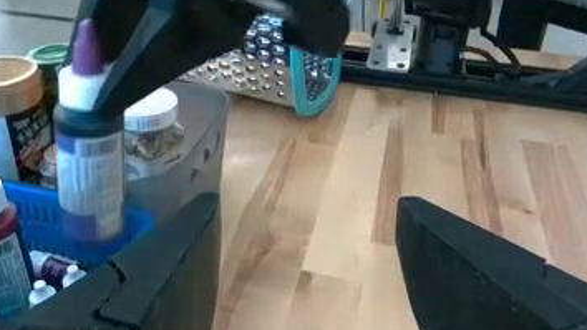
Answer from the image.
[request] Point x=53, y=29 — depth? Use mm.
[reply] Estimated at 2960 mm.
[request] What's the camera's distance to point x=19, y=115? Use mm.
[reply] About 374 mm.
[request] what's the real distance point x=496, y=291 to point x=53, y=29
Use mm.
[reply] About 3310 mm, straight-line.
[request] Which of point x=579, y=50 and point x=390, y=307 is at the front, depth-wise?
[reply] Point x=390, y=307 is closer.
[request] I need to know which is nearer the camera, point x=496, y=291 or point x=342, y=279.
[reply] Going with point x=496, y=291.
